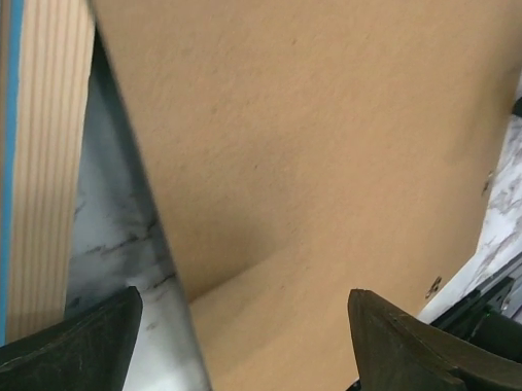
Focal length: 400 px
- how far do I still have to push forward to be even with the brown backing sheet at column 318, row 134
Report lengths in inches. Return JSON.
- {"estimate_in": 2.6}
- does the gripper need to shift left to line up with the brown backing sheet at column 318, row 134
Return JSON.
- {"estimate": false}
